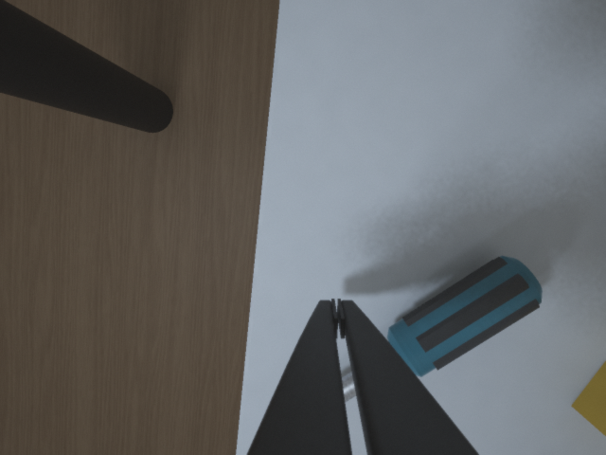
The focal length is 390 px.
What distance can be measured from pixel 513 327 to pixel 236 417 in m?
0.84

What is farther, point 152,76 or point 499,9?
point 152,76

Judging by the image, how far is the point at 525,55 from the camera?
0.16 metres

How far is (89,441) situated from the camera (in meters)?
0.89

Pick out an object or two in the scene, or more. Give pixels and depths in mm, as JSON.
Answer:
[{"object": "screwdriver", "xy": [462, 317], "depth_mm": 149}]

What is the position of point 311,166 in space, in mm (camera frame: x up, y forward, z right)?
(26, 167, 4)

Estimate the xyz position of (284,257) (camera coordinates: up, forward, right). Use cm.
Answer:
(-1.3, 17.2, -0.8)

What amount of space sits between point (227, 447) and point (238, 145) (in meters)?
0.68

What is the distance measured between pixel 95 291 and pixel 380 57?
86.4 centimetres

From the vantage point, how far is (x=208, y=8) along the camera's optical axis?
0.76 metres

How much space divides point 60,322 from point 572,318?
96.2 centimetres

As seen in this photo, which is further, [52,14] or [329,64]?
[52,14]

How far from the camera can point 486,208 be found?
168 mm

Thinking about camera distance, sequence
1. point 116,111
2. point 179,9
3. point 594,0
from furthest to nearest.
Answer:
point 179,9, point 116,111, point 594,0

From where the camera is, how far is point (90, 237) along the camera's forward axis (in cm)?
82.9

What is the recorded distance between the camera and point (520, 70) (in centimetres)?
16.0

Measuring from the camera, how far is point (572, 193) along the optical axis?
166 millimetres

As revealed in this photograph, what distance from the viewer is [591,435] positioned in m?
0.18
